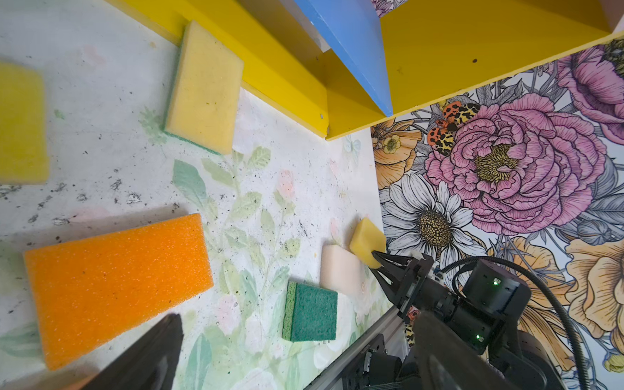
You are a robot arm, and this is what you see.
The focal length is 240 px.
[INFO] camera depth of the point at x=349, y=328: 476 millimetres
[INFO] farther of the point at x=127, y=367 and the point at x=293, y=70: the point at x=293, y=70
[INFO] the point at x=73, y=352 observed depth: 144 millimetres
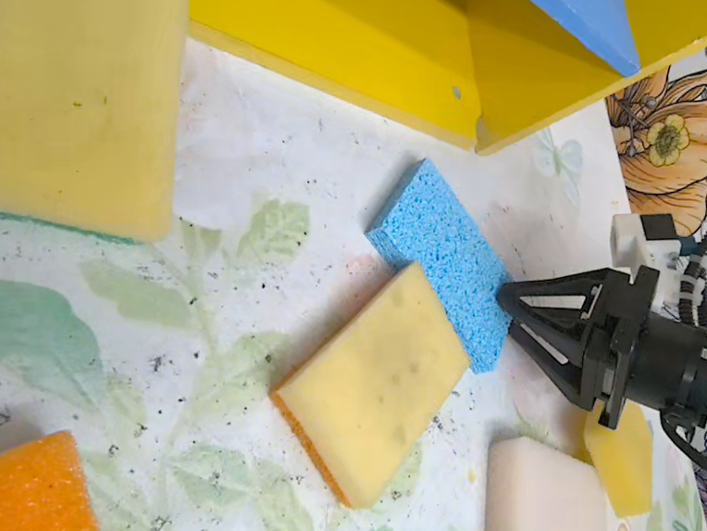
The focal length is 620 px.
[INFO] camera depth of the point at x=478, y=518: 382 millimetres
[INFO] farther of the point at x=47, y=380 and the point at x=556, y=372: the point at x=556, y=372
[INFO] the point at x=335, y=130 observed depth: 389 millimetres
